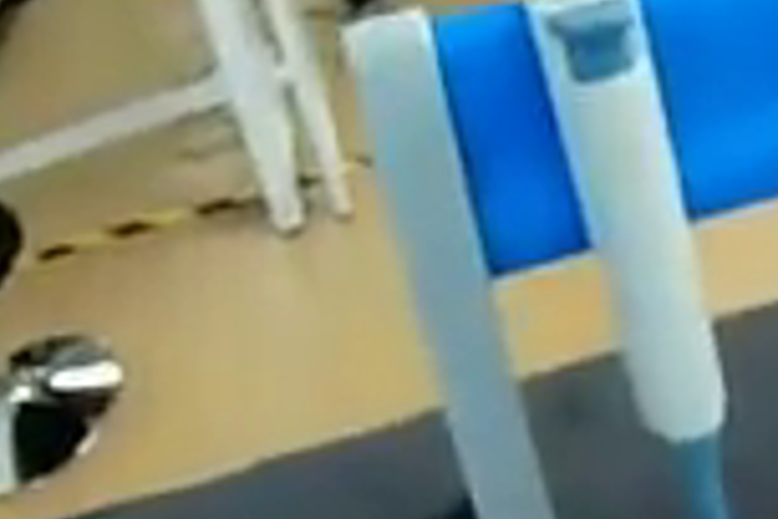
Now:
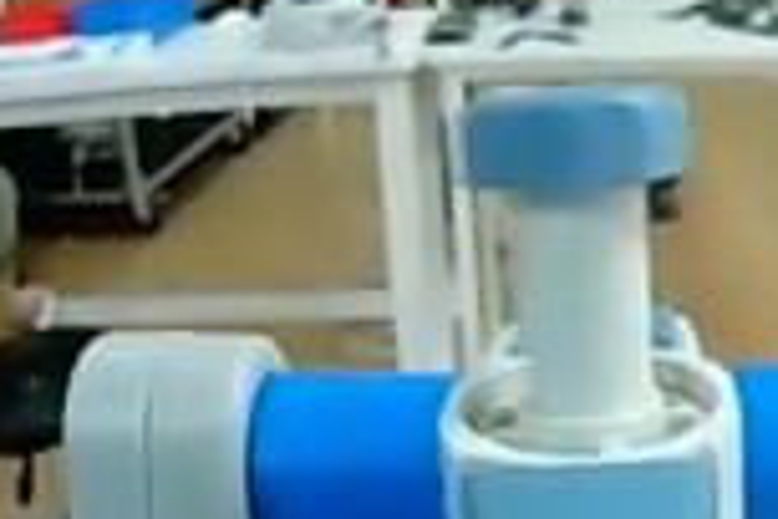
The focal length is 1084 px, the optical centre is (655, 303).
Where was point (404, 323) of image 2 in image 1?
[239, 100]
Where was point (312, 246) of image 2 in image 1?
[129, 61]
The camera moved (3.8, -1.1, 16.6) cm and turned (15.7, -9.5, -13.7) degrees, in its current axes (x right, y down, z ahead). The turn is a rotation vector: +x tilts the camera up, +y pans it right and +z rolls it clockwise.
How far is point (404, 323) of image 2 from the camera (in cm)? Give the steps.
Match in image 1: (239, 100)
Lens distortion: too large to triangulate
Depth ≈ 175.5 cm
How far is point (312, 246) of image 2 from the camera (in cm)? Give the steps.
Match in image 1: (129, 61)
Lens distortion: too large to triangulate
Depth ≈ 278.5 cm
